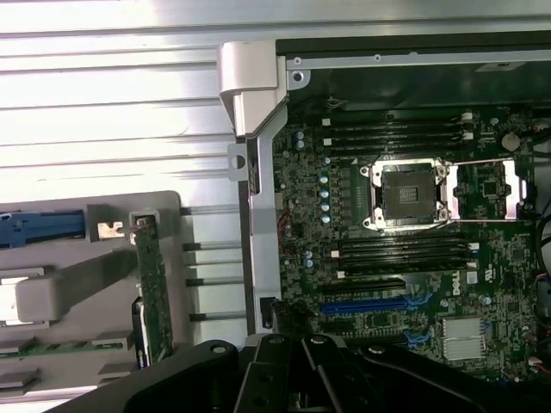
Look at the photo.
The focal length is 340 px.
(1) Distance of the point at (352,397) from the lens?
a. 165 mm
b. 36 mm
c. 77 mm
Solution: c
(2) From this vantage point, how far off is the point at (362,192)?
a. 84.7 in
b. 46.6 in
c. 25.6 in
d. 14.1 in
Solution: d
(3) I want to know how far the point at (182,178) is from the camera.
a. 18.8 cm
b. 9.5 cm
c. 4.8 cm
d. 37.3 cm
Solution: d
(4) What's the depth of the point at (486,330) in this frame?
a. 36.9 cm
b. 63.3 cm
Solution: a
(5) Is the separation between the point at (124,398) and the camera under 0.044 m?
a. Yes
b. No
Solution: b
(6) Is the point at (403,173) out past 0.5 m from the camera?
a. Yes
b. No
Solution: b
